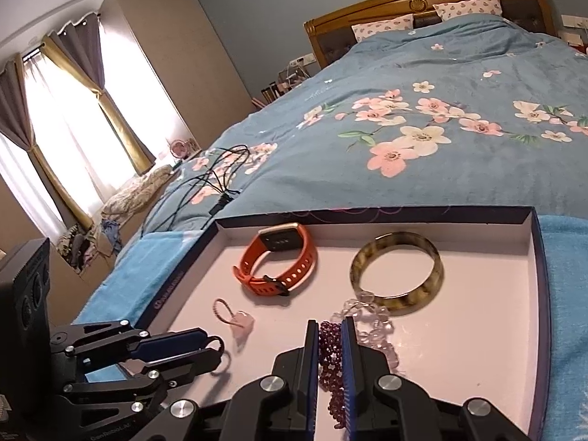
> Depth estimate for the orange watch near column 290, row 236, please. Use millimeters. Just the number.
242
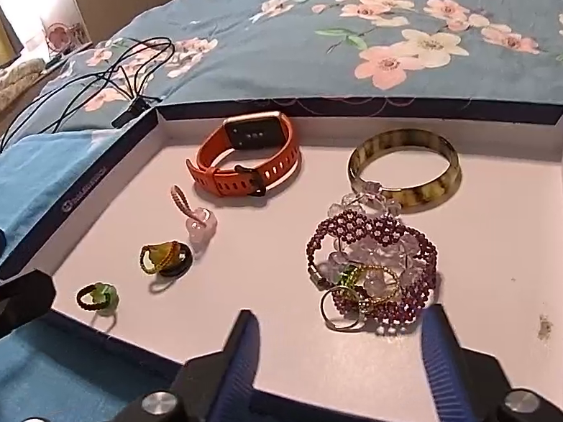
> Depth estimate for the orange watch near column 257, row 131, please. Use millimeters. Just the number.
288
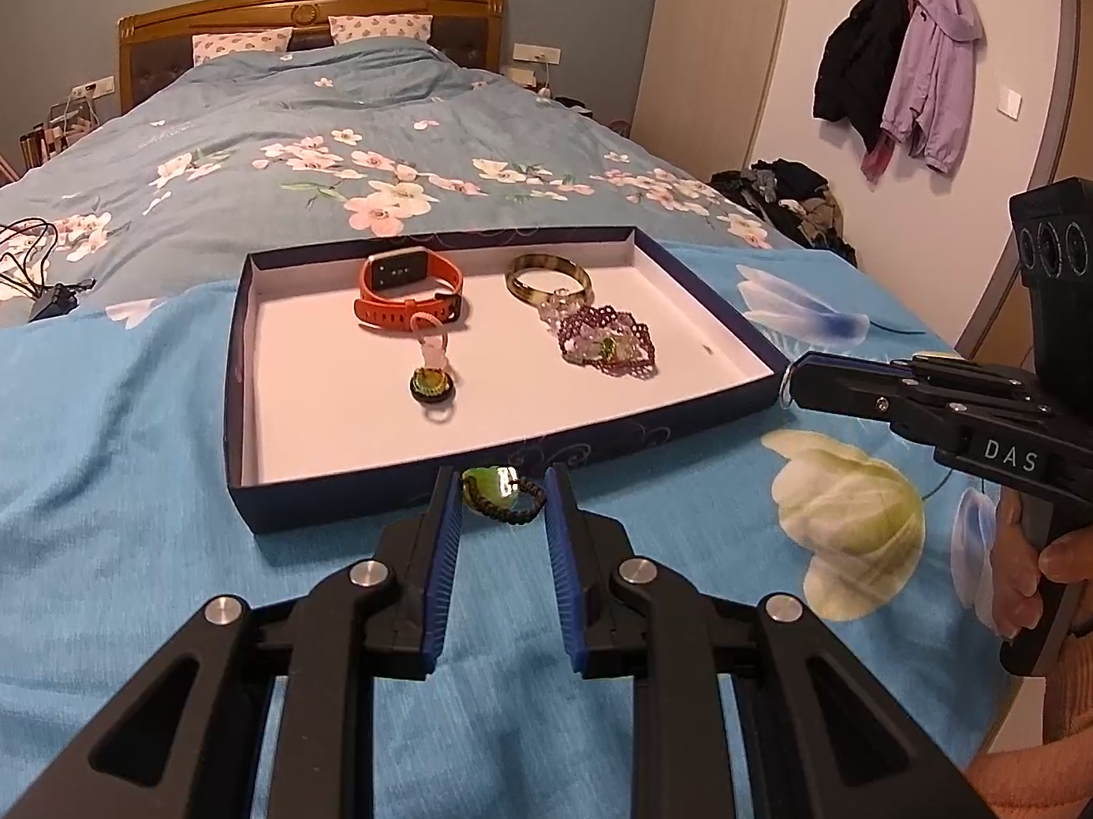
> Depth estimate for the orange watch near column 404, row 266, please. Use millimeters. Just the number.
314
